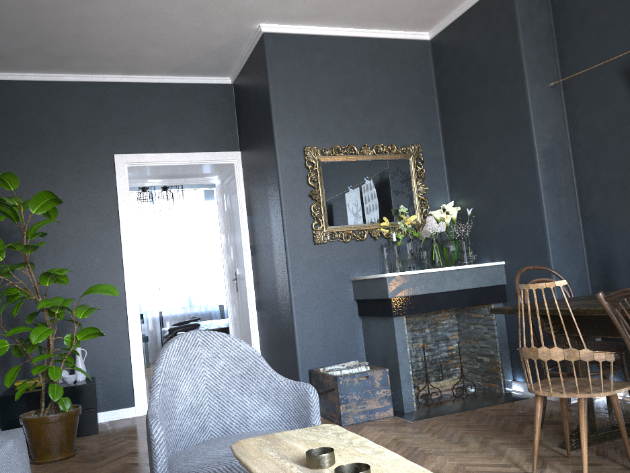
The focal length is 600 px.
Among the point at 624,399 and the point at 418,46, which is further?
the point at 418,46

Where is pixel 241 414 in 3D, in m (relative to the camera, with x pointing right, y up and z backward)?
(-0.29, -0.69, -2.32)

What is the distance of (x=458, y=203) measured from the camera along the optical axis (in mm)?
4959

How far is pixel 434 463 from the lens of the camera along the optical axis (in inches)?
116

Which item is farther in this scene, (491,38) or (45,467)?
(491,38)

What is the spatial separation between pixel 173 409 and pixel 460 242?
301 centimetres

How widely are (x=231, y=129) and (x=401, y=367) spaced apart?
2.84 m

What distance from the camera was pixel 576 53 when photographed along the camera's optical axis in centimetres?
406

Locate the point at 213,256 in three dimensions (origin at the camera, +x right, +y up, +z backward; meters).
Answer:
(-1.79, -0.34, -10.49)

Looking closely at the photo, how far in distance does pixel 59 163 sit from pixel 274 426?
3.74 metres

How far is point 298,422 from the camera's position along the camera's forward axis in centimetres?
225

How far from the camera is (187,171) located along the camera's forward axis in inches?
239

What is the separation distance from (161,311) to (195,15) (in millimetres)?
6253

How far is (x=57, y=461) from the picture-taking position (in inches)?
149

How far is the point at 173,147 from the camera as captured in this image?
5474 millimetres

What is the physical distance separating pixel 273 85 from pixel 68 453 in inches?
118

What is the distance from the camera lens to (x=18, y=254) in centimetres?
494

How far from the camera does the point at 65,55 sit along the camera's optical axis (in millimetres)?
4826

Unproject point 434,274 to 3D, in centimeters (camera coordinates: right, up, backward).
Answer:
(85, -27, -425)

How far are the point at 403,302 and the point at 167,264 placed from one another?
6349 millimetres

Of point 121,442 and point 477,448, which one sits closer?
point 477,448

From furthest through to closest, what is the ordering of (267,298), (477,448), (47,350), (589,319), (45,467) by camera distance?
(267,298), (47,350), (45,467), (477,448), (589,319)

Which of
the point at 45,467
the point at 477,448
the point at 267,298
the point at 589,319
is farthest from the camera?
the point at 267,298
